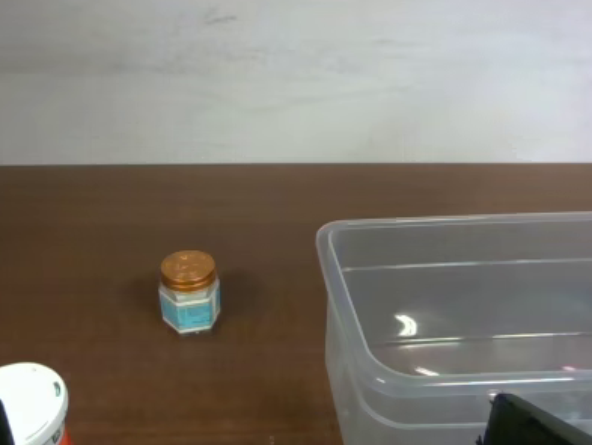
Which is it in the photo: is the gold-lidded Tiger Balm jar up or down from the white cap at pixel (26, 383)?
up
Compared to the white cap at pixel (26, 383), is the gold-lidded Tiger Balm jar more to the left or to the right in this photo?
right
Would a robot that picked up the white cap at pixel (26, 383) and carried it to the gold-lidded Tiger Balm jar need to move it farther from the camera or closer to the camera?
farther
